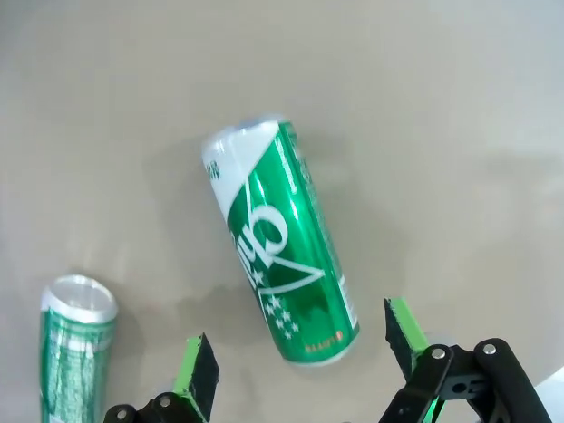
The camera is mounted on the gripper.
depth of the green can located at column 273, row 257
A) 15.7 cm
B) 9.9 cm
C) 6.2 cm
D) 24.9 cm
A) 15.7 cm
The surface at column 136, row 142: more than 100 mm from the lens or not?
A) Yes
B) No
A) Yes
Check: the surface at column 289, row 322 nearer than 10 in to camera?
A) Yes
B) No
A) Yes
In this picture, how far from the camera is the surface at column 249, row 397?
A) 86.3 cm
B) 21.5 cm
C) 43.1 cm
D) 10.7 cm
B) 21.5 cm
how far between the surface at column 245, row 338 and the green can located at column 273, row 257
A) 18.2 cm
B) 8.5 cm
B) 8.5 cm
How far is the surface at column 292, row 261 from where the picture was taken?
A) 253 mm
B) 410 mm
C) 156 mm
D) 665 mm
C) 156 mm
